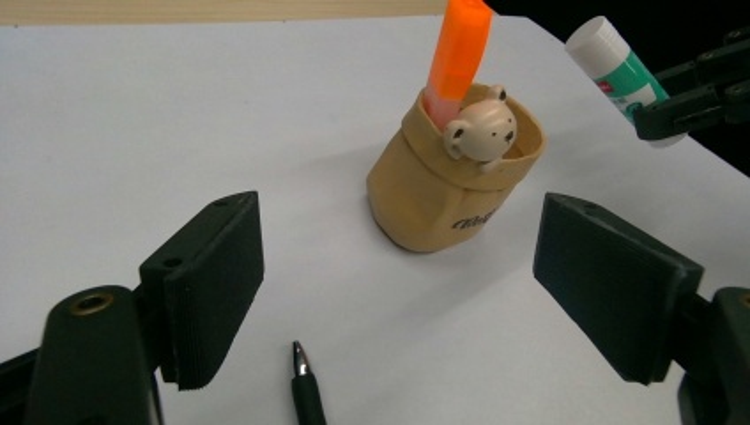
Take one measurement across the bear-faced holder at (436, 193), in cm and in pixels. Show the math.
Real size ≈ 7.0 cm
Opposite edges: (398, 131), (501, 204)
Apparent size = √((501 − 398)² + (204 − 131)²) = 126 px
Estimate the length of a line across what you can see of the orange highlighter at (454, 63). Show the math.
Real size ≈ 1.9 cm
Opposite edges: (434, 58), (475, 69)
Apparent size = √((475 − 434)² + (69 − 58)²) = 42 px
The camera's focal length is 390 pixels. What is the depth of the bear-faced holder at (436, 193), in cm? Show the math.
Depth = focal length × real size ÷ apparent size = 390 × 7.0 ÷ 126 = 21.7 cm
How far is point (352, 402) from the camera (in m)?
0.171
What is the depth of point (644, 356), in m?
0.074
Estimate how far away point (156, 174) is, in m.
0.219
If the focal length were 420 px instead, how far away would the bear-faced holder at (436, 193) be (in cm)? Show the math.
Depth = focal length × real size ÷ apparent size = 420 × 7.0 ÷ 126 = 23.3 cm
